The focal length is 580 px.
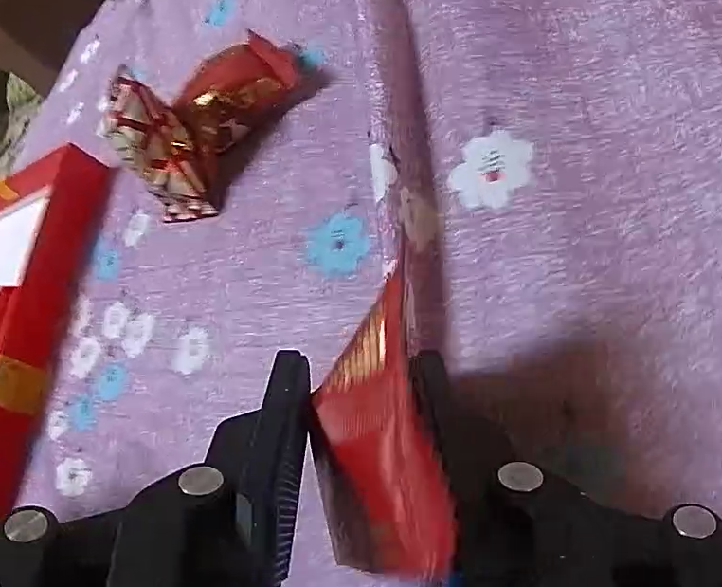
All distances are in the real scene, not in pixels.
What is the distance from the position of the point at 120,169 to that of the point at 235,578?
282 millimetres

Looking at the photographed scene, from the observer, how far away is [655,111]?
0.121 metres

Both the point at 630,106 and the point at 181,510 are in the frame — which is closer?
the point at 181,510

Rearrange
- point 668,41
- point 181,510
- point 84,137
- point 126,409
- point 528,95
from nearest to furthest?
point 181,510 < point 668,41 < point 528,95 < point 126,409 < point 84,137

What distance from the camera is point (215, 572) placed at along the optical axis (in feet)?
0.235

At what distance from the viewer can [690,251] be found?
0.349 ft

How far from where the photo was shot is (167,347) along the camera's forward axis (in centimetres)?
21.0

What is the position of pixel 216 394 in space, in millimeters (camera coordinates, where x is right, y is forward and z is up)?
(-46, 183, -33)

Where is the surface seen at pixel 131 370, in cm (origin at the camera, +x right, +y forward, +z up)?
(-9.1, 22.1, -3.3)

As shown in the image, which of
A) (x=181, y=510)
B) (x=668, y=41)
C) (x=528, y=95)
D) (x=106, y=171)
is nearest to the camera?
(x=181, y=510)

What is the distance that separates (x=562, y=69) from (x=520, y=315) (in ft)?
0.226

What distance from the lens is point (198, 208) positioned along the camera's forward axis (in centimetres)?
22.5

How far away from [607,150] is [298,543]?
0.405ft

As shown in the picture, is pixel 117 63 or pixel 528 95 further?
pixel 117 63

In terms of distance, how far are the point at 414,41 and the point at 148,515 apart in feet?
0.546

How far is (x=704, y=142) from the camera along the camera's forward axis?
0.111 meters

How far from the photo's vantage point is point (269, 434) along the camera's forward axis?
0.301 ft

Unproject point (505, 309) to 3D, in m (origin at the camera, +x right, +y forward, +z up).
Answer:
(0.033, 0.130, -0.004)

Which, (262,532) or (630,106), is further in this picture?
(630,106)

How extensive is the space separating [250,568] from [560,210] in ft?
0.330

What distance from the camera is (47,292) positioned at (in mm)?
276

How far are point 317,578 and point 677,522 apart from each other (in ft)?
0.302

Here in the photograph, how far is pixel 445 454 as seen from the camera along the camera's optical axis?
8.6 centimetres
